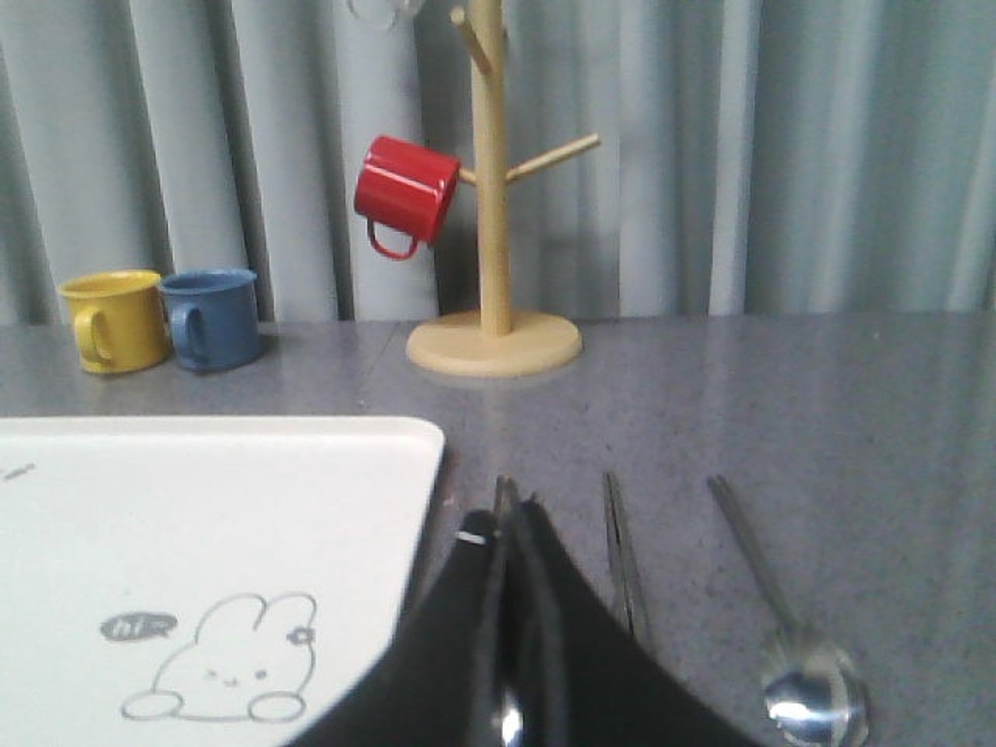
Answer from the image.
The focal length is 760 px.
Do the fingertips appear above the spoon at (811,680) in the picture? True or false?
true
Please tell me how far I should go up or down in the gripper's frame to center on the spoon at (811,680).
down 0.142 metres
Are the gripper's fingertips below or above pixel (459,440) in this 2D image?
below
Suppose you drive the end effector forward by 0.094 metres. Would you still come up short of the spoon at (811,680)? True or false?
true
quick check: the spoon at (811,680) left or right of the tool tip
right
